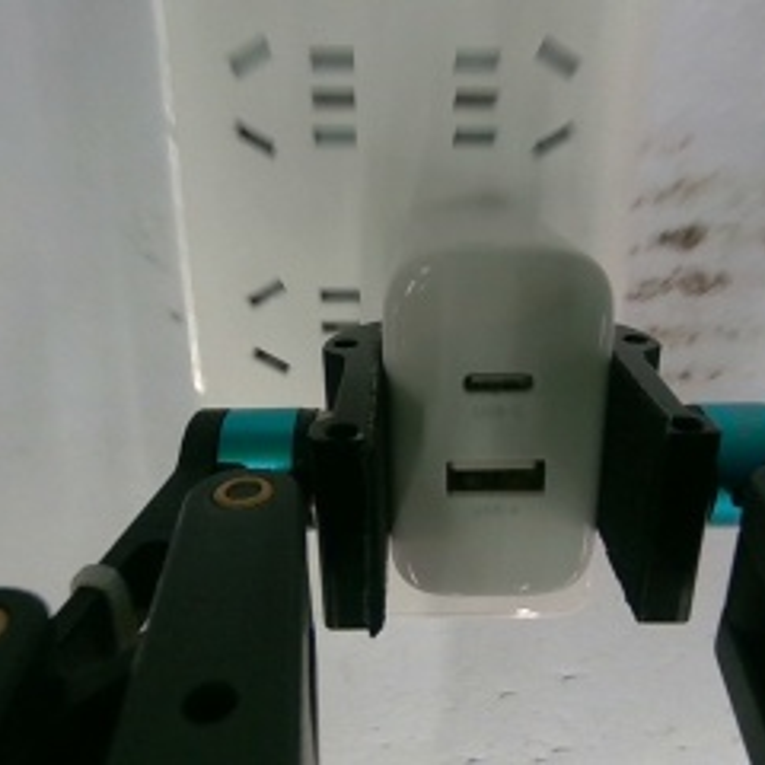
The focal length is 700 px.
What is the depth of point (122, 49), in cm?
14.5
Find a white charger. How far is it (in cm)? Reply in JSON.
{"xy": [498, 317], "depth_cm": 9.5}
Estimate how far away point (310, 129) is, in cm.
12.4
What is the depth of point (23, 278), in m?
0.161
